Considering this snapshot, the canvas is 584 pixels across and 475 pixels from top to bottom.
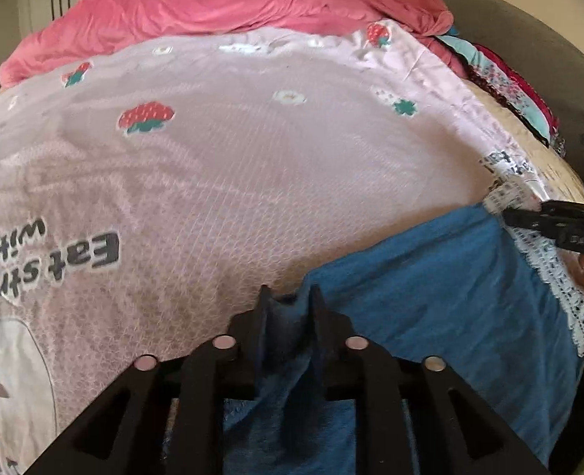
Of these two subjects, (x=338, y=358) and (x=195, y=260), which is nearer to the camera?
(x=338, y=358)

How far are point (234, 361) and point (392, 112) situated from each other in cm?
30.3

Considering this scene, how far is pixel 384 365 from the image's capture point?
6.5cm

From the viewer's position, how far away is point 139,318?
0.335ft

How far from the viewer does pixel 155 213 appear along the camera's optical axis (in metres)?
0.136

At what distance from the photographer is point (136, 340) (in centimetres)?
9.6

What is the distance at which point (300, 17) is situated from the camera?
491 millimetres

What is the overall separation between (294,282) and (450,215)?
0.135 meters

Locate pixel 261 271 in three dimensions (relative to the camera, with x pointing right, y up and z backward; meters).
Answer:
(-0.016, -0.017, -0.130)

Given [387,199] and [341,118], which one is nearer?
[387,199]

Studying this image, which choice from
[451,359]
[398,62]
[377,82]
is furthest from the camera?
[398,62]

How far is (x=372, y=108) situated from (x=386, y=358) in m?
0.275

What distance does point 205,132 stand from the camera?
18.8 cm

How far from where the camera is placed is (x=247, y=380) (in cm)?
6.4

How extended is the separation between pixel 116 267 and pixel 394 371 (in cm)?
13.4

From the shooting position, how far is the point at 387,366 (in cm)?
6.5

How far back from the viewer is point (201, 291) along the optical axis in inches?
4.62

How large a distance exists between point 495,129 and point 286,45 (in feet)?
1.346

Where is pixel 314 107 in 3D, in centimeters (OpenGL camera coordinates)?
(2.4, 13.1, -23.7)

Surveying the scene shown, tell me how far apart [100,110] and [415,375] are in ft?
1.057

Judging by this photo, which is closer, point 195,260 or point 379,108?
point 195,260

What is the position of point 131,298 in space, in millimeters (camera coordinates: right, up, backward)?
(-79, -30, -107)

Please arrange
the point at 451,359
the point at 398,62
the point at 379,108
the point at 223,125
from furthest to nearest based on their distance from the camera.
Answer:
the point at 398,62 → the point at 379,108 → the point at 223,125 → the point at 451,359
